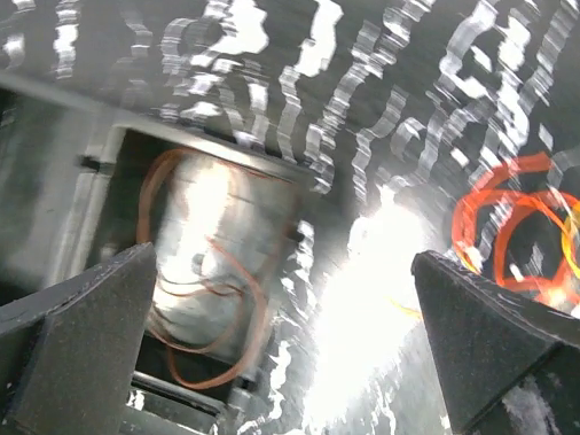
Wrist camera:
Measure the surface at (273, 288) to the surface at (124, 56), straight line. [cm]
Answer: 20
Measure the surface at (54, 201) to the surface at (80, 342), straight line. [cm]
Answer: 27
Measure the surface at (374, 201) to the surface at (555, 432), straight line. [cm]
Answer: 24
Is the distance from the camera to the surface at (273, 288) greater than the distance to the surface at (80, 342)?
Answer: Yes
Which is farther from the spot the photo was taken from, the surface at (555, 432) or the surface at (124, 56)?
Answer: surface at (124, 56)
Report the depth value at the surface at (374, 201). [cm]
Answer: 31
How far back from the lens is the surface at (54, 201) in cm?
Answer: 33
